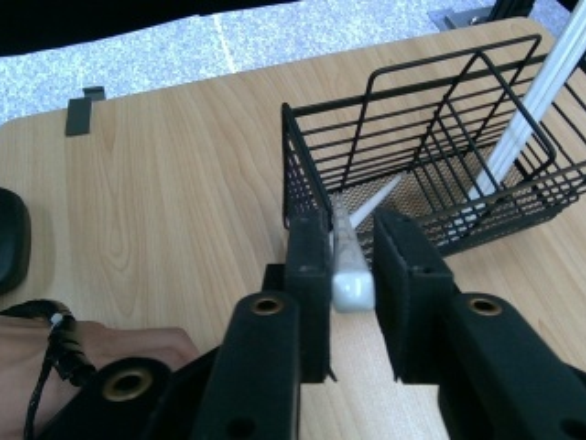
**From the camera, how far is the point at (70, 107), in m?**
About 0.392 m.

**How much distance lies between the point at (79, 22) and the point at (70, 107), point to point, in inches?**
About 38.3 in.

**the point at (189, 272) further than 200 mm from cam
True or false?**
True.

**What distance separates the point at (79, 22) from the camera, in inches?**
About 45.6 in.

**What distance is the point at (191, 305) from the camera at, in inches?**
About 11.8 in.

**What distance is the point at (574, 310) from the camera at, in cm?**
About 29.5 cm.

